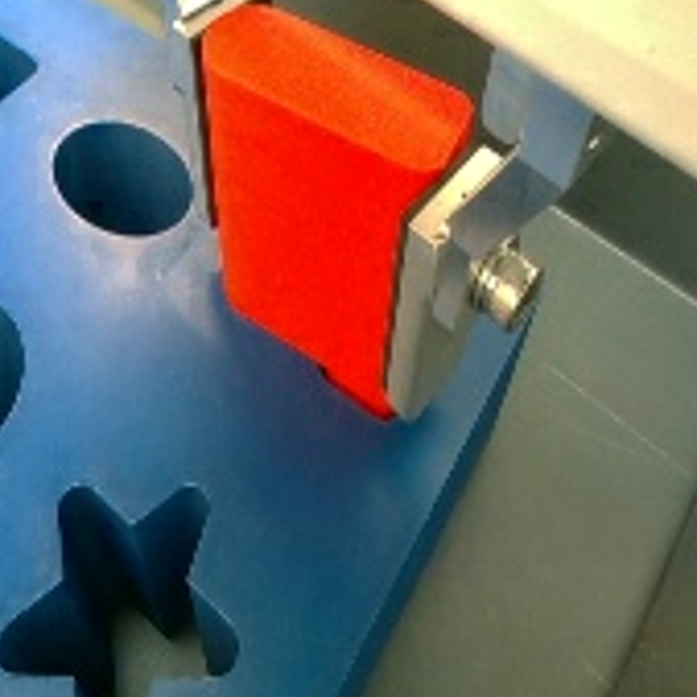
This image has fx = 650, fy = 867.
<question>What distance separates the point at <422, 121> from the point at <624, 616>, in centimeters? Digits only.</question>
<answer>13.1</answer>
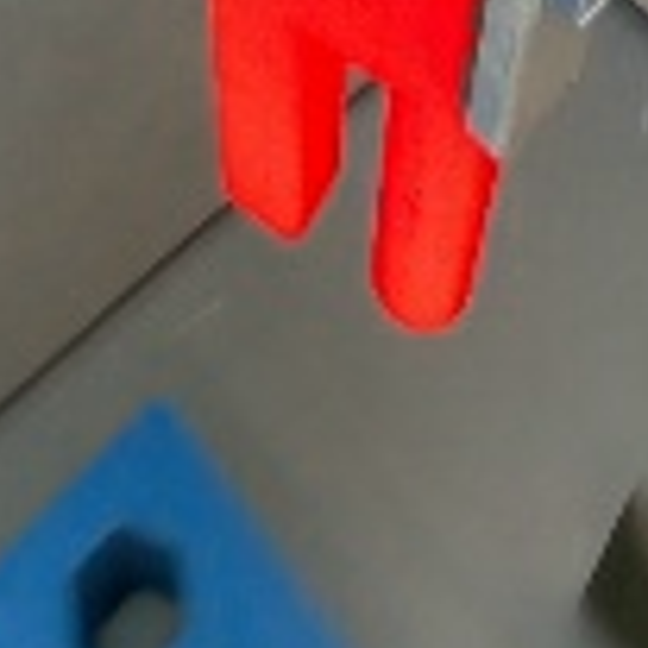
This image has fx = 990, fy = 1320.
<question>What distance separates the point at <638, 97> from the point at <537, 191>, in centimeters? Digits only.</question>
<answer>7.8</answer>
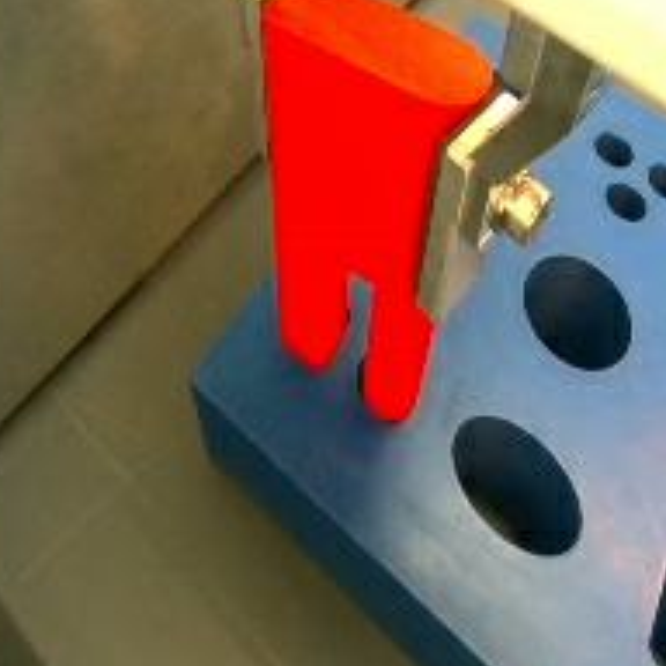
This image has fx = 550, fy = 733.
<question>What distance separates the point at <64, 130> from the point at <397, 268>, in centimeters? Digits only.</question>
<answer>18.1</answer>
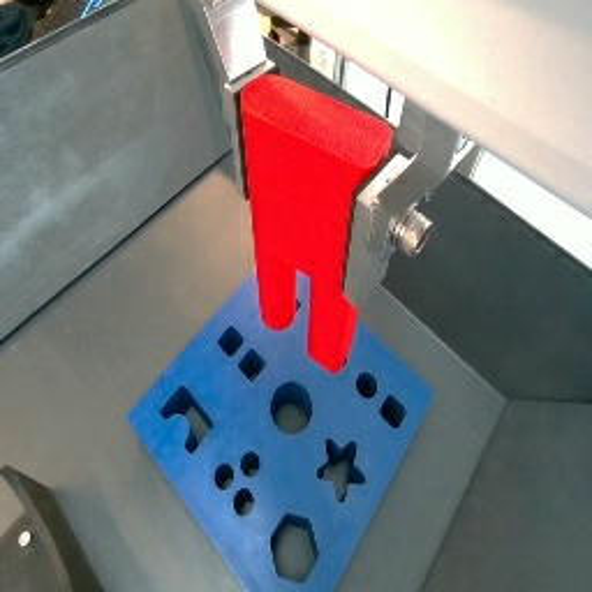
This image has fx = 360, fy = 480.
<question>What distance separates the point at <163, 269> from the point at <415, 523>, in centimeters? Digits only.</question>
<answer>39.3</answer>
